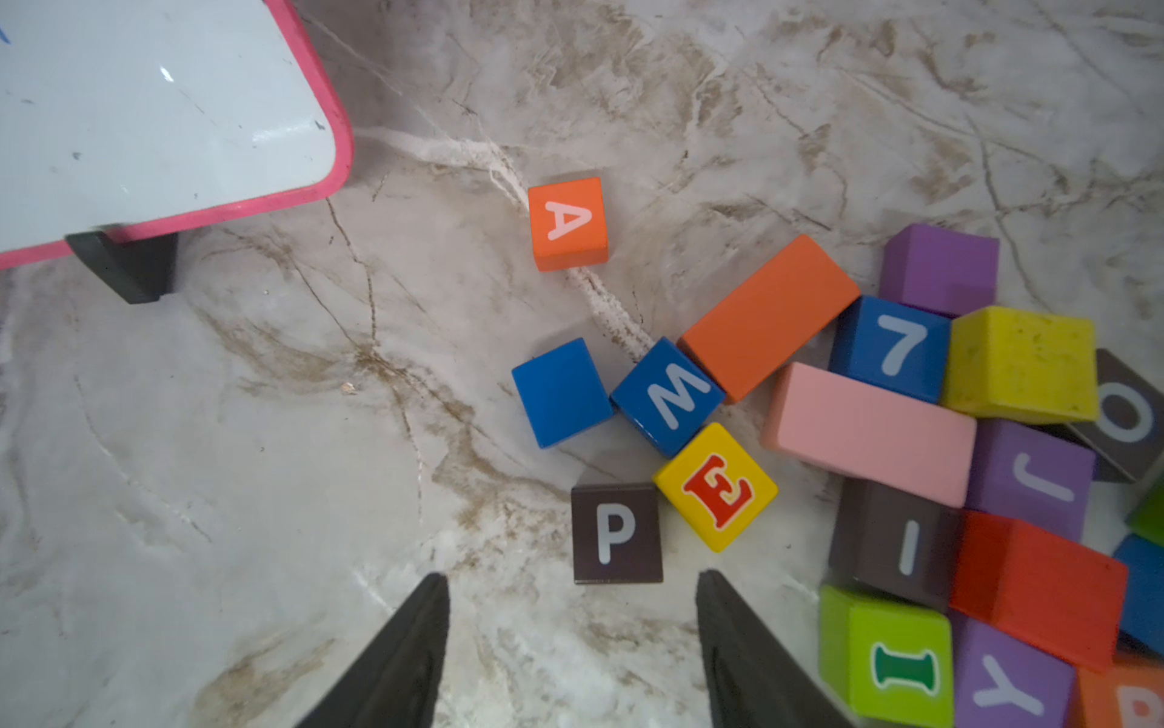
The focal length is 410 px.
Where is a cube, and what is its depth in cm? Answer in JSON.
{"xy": [668, 398], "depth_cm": 14.5}
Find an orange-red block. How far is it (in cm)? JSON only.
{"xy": [1036, 585], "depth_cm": 11.3}
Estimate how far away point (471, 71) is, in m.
0.195
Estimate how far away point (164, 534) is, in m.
0.166
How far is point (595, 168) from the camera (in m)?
0.180
